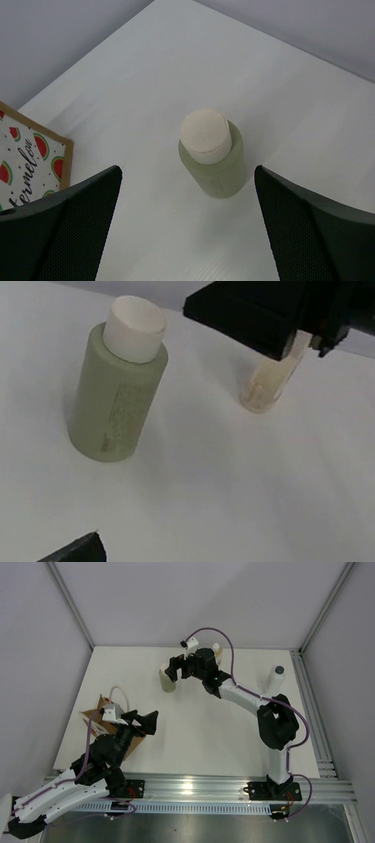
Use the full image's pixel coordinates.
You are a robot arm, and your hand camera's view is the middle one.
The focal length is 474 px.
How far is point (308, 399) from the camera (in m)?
0.711
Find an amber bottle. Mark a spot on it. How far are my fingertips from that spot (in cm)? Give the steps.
Where the fingertips would meet: at (242, 543), depth ~ 14.9 cm
Amber bottle: at (269, 386), depth ~ 60.4 cm
Forward = object depth - fingertip depth = 60.4 - 14.9 = 45.5 cm
Right of the fingertips ~ 2.8 cm
Down from the fingertips ~ -14.5 cm
Distance = sqrt(forward**2 + right**2 + down**2) = sqrt(45.5**2 + 2.8**2 + (-14.5)**2) = 47.8 cm
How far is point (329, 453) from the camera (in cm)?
64.7
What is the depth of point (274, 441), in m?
0.613
